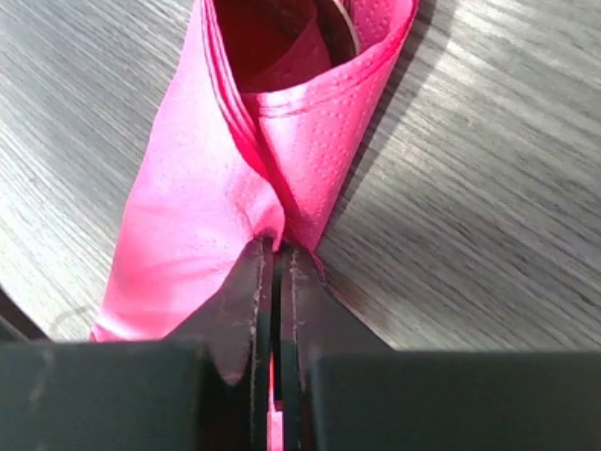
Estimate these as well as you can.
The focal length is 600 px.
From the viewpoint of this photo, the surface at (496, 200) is 0.113 m away.
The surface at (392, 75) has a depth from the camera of 0.118 m.
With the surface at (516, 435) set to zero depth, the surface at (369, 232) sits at 0.103 m.
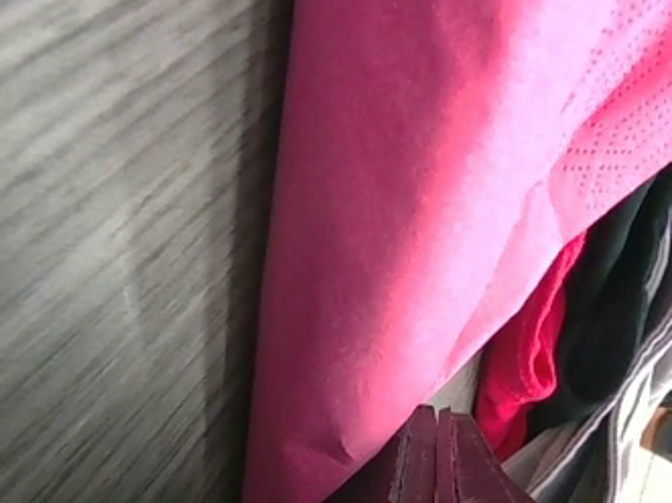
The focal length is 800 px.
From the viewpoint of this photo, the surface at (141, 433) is 0.076 m away.
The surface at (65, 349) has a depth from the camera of 0.064 m.
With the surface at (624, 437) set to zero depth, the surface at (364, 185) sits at -0.182 m.
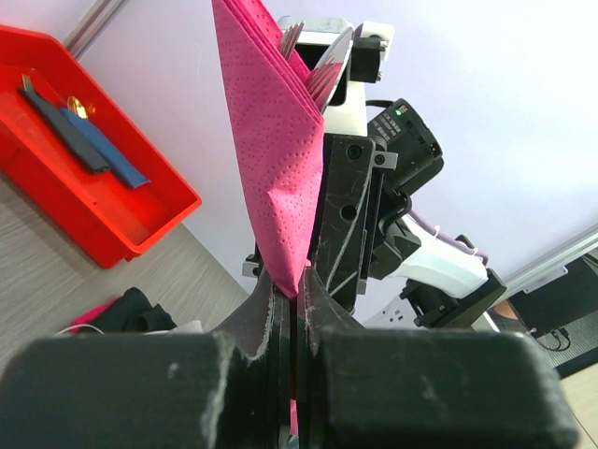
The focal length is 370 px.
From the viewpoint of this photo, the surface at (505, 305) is 1.013 m away.
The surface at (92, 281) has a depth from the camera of 0.542 m.
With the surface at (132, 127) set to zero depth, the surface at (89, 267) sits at -0.203 m.
